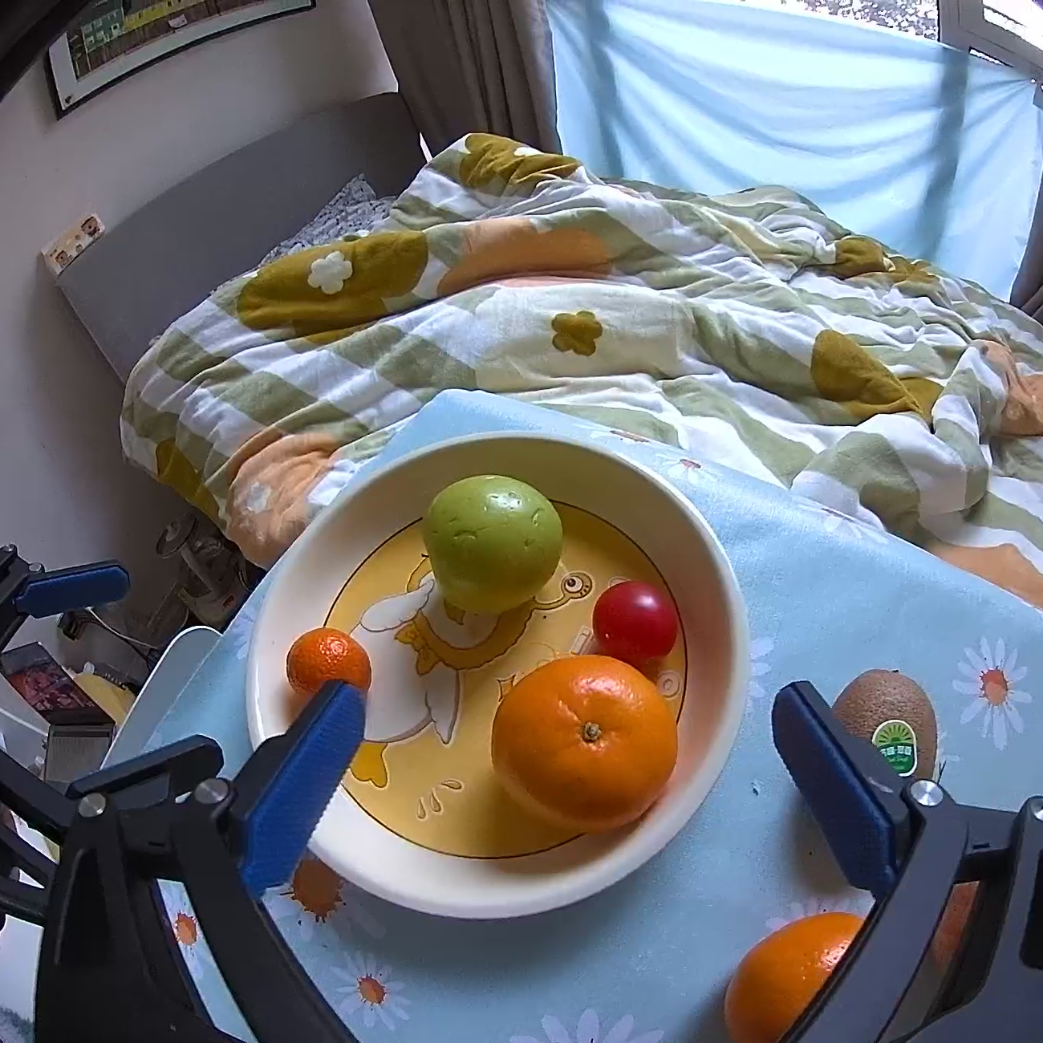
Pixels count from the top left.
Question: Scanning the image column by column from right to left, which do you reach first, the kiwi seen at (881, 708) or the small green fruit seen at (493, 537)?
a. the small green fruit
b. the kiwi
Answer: b. the kiwi

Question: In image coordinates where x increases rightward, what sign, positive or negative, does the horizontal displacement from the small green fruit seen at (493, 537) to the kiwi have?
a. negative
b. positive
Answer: b. positive

